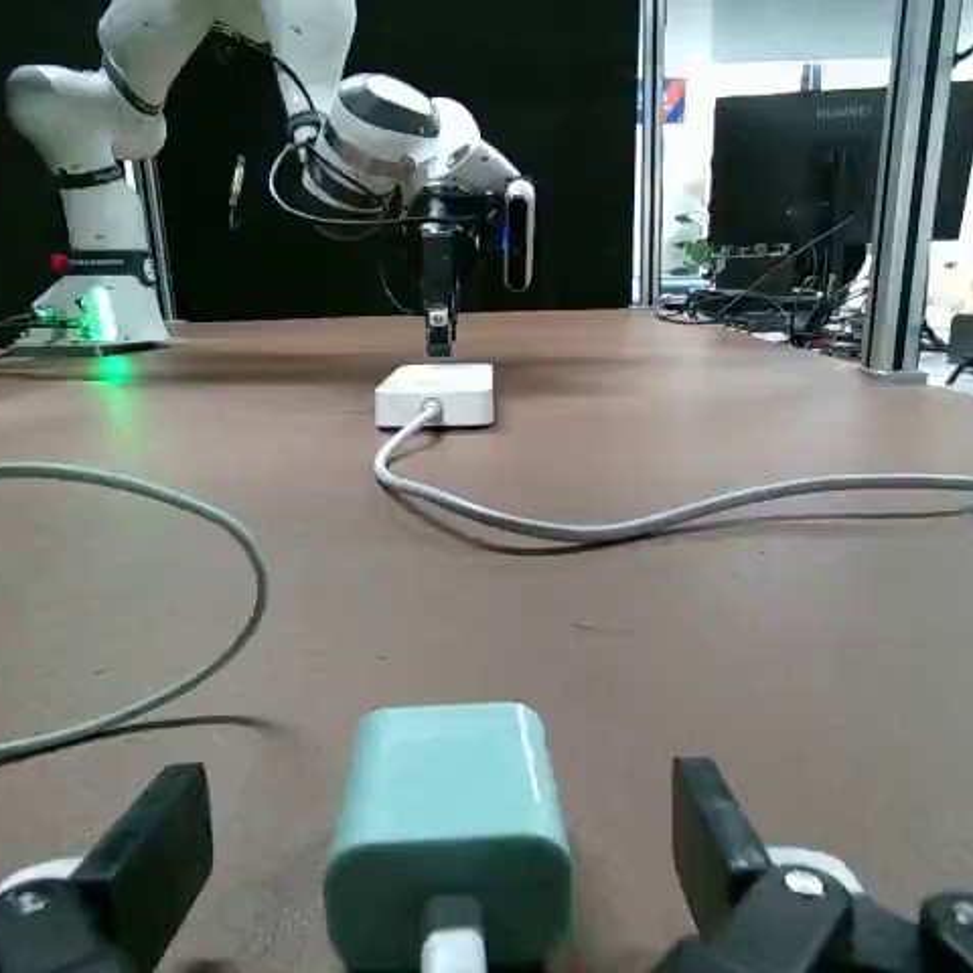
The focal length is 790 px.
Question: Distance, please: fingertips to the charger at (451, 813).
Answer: Approx. 1.9 cm.

